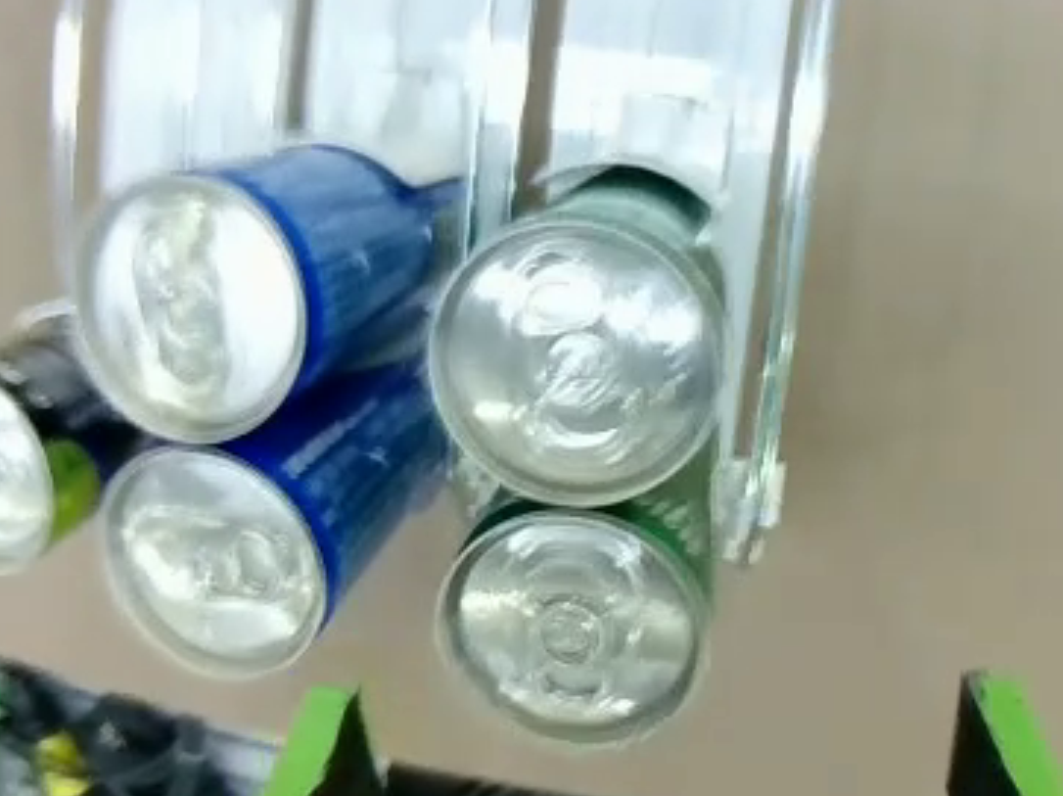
<question>Please tell me the depth of the green can at [574, 606] as seen from the camera. In centimetres, please. Format: JSON</question>
<answer>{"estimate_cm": 18.8}</answer>
<question>Please tell me the depth of the Pepsi can at [233, 283] as seen from the camera. In centimetres, please. Format: JSON</question>
<answer>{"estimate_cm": 17.7}</answer>
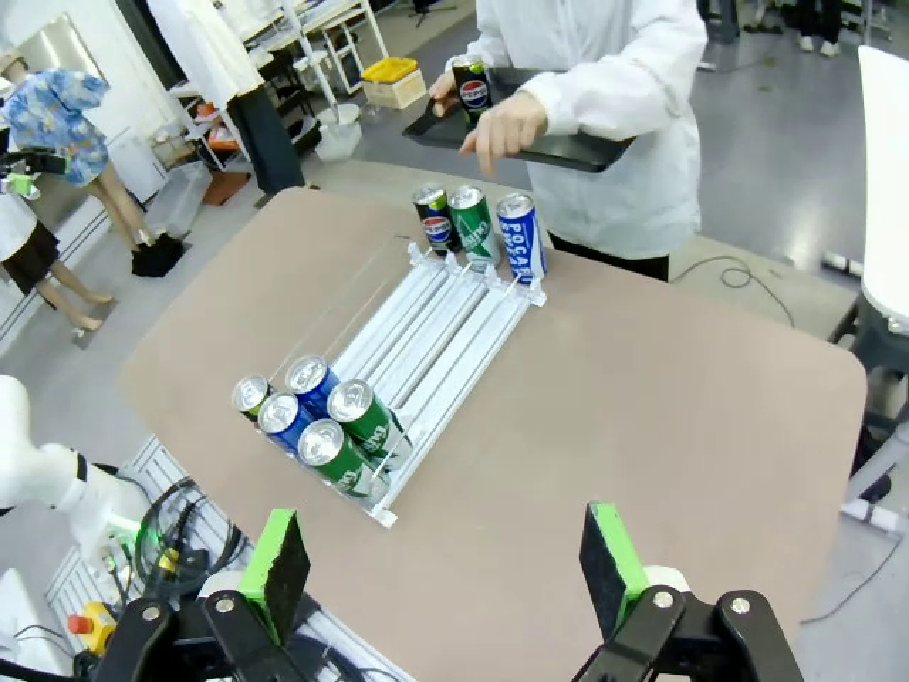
<question>Please tell me the depth of the green can at [327, 448] as seen from the camera. In centimetres, please. Format: JSON</question>
<answer>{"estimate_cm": 49.8}</answer>
<question>Please tell me the depth of the Pepsi can at [431, 199] as seen from the camera. In centimetres, please. Format: JSON</question>
<answer>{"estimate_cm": 73.1}</answer>
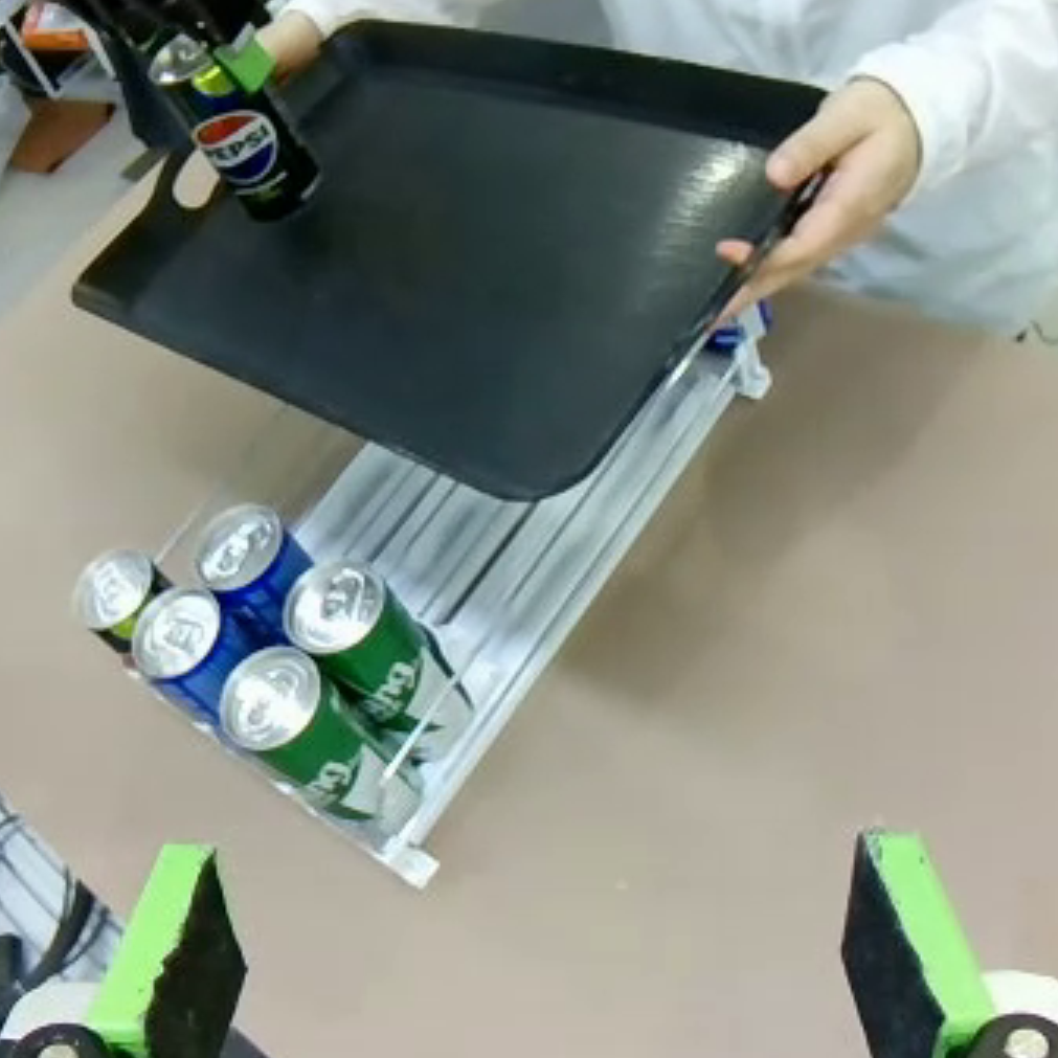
<question>Please tell me the depth of the rack at [497, 576] as seen from the camera. In centimetres, please. Format: JSON</question>
<answer>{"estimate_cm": 67.7}</answer>
<question>Please tell me the depth of the green can at [290, 717] as seen from the camera. In centimetres, please. Format: JSON</question>
<answer>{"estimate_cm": 49.5}</answer>
